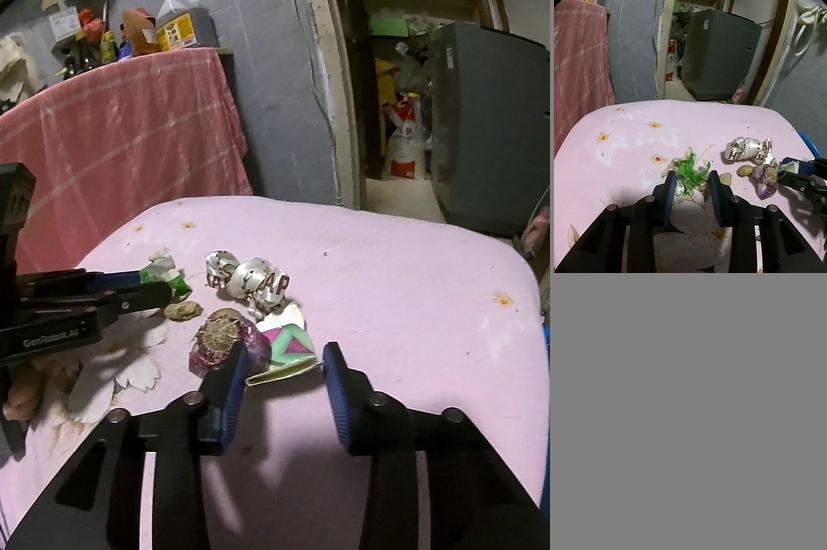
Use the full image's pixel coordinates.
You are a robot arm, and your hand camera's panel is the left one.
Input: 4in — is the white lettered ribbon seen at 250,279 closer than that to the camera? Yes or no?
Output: No.
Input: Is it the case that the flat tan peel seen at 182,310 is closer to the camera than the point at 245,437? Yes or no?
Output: No.
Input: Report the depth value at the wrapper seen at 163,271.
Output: 18.2cm.
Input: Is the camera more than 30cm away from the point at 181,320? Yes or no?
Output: No.
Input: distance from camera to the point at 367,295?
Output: 14.7cm.
